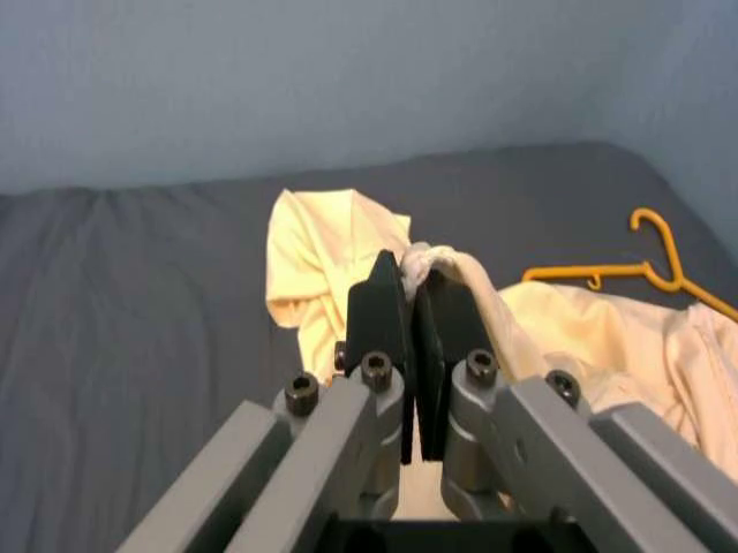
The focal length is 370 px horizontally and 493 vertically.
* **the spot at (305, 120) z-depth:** 57 cm
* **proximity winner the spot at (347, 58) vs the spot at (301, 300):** the spot at (301, 300)
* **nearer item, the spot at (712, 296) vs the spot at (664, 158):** the spot at (712, 296)
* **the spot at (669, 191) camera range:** 66 cm
